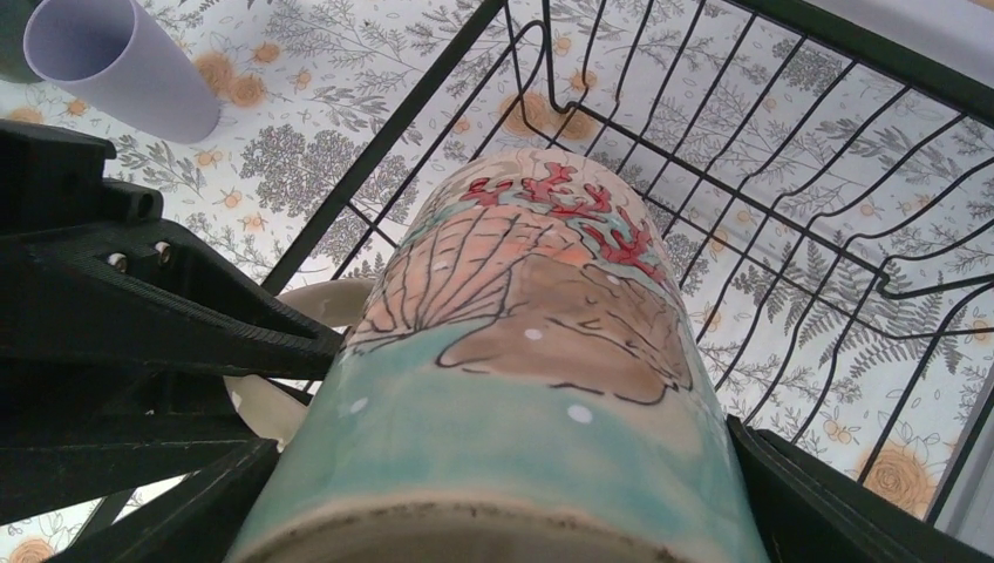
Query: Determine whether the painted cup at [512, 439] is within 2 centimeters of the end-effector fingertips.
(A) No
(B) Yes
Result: (A)
